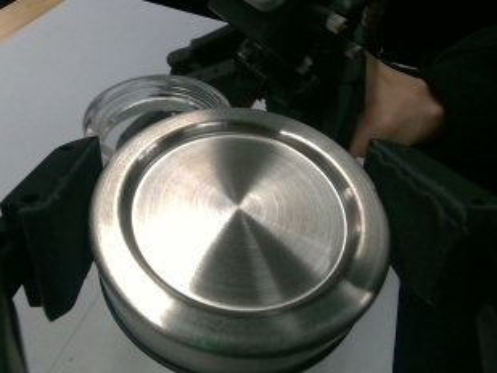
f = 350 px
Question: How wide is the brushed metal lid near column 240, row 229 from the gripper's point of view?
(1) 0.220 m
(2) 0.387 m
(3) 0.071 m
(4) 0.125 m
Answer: 3

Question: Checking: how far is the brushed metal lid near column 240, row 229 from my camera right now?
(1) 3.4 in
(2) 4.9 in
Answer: 1

